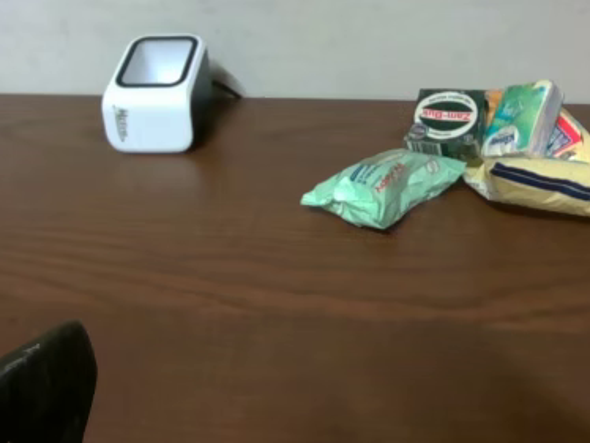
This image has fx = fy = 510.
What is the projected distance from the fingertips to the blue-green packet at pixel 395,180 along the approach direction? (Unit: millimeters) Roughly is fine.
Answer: around 292 mm
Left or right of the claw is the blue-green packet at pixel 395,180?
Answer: right
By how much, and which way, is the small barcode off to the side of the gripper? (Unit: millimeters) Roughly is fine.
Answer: right 73 mm
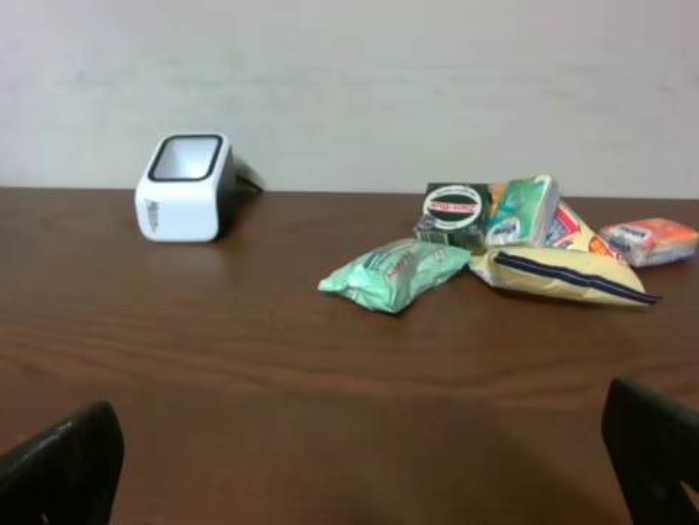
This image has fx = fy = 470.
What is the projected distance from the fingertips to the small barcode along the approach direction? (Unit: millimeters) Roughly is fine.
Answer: around 339 mm
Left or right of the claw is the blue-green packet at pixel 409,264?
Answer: right
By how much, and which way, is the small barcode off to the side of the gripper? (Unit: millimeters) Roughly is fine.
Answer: right 78 mm
